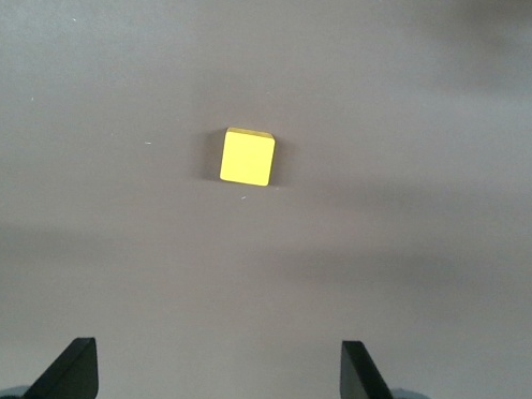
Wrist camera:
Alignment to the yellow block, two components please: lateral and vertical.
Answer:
Move 12 millimeters to the right and 80 millimeters up to align with the yellow block.
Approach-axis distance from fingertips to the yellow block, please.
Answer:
Around 261 millimeters forward.
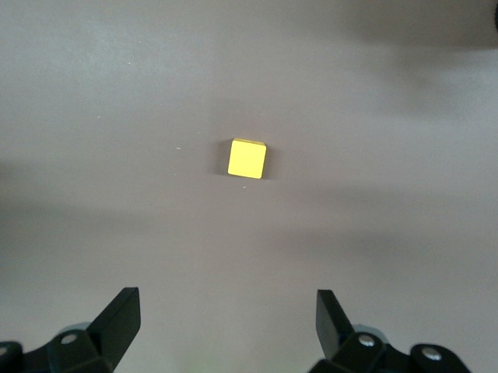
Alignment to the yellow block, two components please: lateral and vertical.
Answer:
Move 9 millimeters to the right and 77 millimeters up to align with the yellow block.
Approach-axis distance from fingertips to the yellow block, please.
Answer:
Around 280 millimeters forward.
